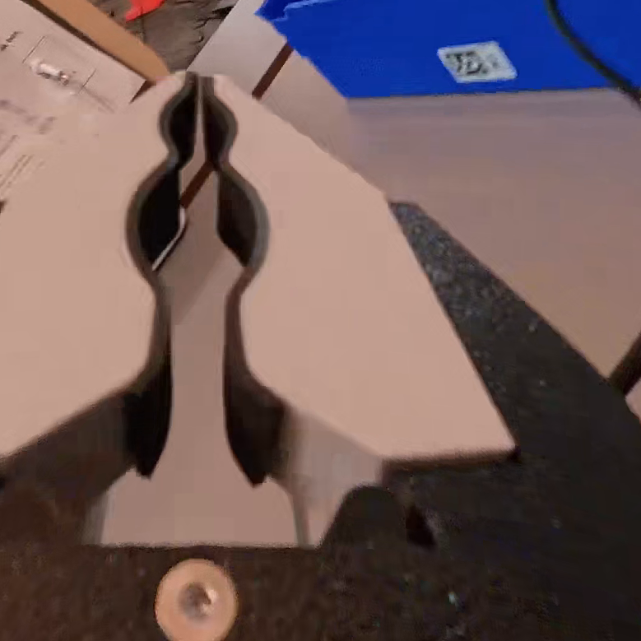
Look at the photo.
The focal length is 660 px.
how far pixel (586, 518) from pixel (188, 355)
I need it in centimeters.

39.1 centimeters

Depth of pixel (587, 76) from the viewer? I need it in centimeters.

37.6 centimeters

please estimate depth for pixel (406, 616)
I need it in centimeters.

5.9 centimeters

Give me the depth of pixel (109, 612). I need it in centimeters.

5.4 centimeters

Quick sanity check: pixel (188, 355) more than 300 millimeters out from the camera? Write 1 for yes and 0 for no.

1

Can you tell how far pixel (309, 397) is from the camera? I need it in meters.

0.075 meters

